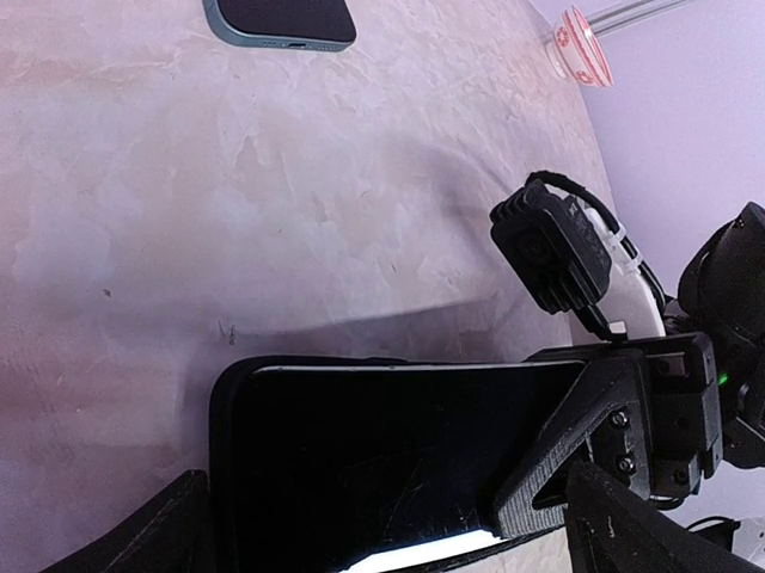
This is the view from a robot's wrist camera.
1. Is the phone at (291, 24) within 5 cm of the gripper's line of approach?
Nope.
2. How far in the gripper's pointing direction does the phone at (291, 24) lie beyond the fingertips?
10.7 cm.
